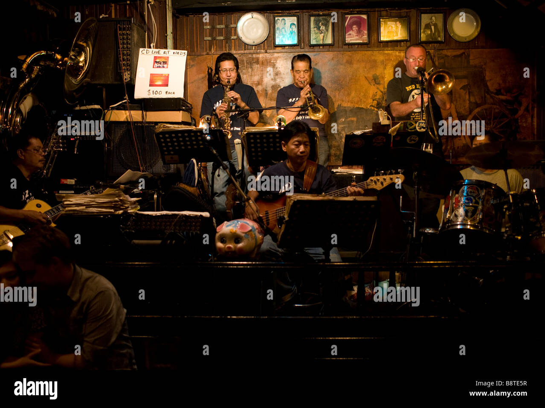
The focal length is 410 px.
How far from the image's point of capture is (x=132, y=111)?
651 centimetres

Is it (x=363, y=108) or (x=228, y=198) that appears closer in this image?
(x=228, y=198)

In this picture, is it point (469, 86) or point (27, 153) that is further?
point (469, 86)

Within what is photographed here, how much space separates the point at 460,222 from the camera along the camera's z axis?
4.29 meters

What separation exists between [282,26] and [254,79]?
3.80 ft

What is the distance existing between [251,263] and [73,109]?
4998 mm

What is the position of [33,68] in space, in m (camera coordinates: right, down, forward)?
(-3.32, -1.89, 5.62)

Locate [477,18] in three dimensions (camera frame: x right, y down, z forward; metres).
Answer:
(3.84, -3.48, 7.60)

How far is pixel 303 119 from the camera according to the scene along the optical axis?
686 cm

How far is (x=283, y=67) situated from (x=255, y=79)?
58 cm

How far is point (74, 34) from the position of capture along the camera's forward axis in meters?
6.89

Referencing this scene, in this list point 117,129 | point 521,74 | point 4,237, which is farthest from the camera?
point 521,74

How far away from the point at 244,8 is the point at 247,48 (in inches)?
29.4

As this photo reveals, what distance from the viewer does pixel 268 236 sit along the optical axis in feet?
14.2

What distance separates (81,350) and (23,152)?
334cm

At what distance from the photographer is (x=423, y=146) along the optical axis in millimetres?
5568

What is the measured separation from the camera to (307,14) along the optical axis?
7.78 meters

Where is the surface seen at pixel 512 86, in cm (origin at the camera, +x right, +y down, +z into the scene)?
(449, -220, 761)

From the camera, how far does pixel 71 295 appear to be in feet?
8.25

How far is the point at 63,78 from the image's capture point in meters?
6.45

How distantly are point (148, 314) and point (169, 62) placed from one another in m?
4.46
